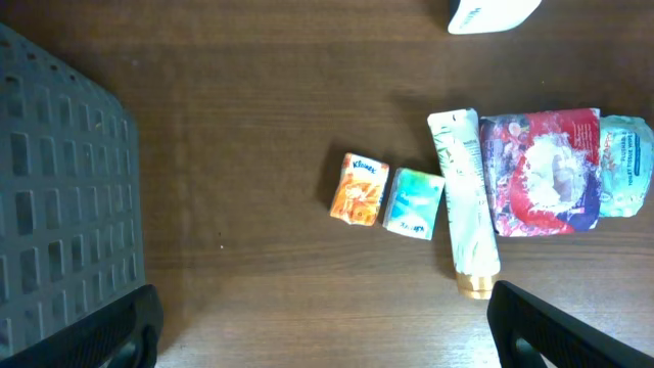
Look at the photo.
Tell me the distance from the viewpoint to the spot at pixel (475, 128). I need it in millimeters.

360 millimeters or so.

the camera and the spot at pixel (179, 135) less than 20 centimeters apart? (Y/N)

N

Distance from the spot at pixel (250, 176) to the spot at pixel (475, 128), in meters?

Around 0.261 meters.

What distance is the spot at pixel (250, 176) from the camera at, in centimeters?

Roughly 39.7 centimeters.

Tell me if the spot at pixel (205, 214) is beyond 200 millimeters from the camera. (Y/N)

Y

